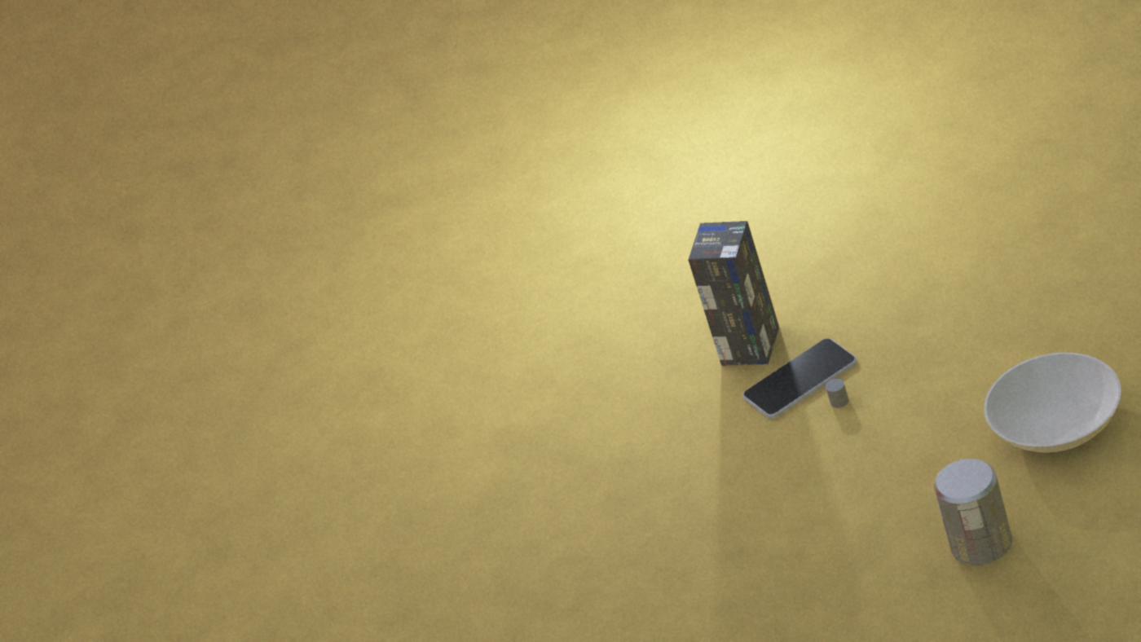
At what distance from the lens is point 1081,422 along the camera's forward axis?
4.637 meters

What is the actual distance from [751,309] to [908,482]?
0.328 m

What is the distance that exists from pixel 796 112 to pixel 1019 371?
71.5 centimetres

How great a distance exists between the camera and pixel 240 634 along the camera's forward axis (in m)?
4.749

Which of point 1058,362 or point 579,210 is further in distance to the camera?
point 579,210

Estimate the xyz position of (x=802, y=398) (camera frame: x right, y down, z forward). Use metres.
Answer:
(0.290, 0.097, 4.802)

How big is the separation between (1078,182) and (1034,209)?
72 mm

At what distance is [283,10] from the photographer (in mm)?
5789

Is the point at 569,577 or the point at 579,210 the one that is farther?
the point at 579,210

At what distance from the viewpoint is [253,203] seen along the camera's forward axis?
17.826 feet

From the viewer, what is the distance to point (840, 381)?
4.771 m

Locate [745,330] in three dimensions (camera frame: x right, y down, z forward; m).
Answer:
(0.220, 0.012, 4.845)

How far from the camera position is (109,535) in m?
4.959

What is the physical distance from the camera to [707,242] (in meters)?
4.801

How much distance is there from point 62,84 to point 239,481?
3.448 ft

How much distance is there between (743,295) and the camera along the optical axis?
4804 mm

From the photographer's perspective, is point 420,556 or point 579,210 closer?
point 420,556
